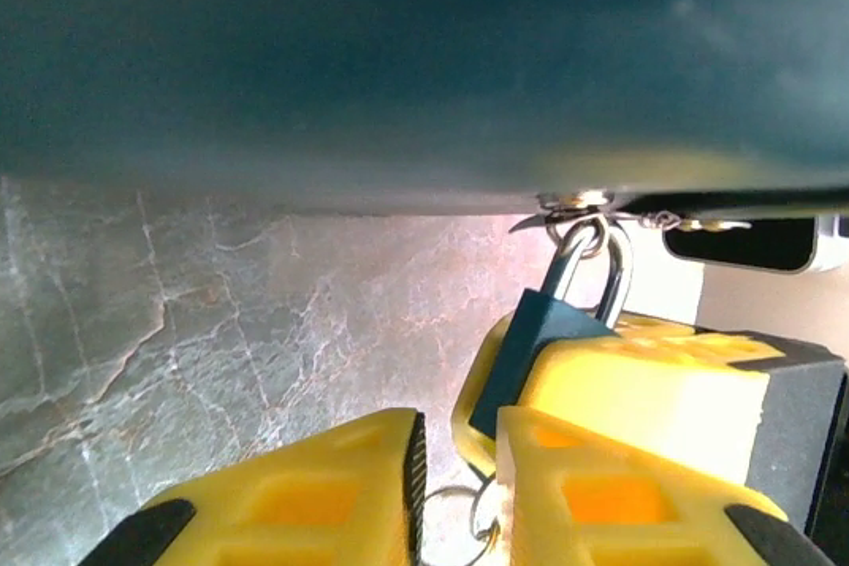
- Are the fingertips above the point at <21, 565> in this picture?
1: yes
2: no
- 1: yes
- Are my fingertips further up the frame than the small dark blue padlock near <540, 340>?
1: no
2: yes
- 1: no
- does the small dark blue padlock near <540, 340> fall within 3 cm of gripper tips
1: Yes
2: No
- 1: Yes
